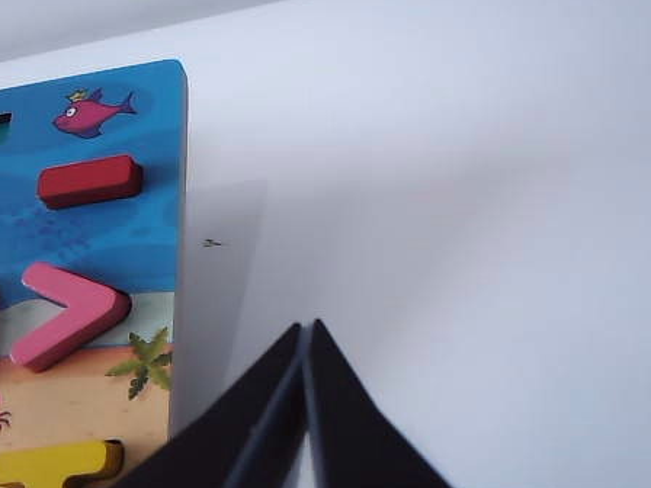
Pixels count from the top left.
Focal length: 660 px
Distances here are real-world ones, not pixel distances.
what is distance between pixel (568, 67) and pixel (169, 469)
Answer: 30.5 cm
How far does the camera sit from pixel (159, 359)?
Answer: 19.5 cm
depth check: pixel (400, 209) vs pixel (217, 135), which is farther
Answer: pixel (217, 135)
